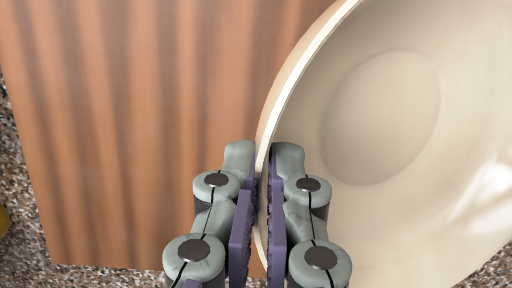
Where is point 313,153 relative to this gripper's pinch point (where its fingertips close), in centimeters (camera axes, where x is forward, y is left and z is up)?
(5.3, -2.6, 1.2)

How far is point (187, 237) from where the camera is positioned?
0.318ft

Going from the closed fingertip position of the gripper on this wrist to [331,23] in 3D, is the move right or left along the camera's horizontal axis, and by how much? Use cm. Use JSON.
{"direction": "right", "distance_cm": 2.1}

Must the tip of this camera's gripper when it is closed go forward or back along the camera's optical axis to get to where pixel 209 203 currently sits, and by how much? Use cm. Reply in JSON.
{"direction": "back", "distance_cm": 2.2}

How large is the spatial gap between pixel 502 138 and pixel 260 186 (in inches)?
6.43

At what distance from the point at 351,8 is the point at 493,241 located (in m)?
0.17

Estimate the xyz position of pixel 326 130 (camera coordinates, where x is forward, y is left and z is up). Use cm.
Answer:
(19.1, -3.5, 0.7)

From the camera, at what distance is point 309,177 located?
0.408 ft

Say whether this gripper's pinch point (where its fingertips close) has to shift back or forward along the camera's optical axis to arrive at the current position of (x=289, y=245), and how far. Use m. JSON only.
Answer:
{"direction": "back", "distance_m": 0.031}

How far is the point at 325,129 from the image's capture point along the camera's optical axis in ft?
0.62

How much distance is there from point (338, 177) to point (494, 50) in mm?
101

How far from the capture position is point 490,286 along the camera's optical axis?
0.44m

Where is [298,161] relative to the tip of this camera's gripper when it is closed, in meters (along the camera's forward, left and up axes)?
(-0.003, -0.013, 0.010)

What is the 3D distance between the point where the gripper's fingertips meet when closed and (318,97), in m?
0.06

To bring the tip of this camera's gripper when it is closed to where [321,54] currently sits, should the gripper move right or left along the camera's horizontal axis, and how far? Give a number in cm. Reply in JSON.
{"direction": "right", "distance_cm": 2.5}

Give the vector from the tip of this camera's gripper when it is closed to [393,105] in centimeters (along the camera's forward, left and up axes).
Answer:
(6.1, -6.9, 3.6)

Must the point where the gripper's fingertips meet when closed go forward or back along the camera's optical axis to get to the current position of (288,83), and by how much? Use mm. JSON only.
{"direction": "back", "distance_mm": 18}

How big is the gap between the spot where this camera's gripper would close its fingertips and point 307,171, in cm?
5.8

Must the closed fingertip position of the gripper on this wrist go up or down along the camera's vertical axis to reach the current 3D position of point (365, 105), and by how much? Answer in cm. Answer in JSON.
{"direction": "up", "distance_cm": 3.6}

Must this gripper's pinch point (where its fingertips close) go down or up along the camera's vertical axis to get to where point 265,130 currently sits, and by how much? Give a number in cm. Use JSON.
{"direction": "up", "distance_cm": 2.1}
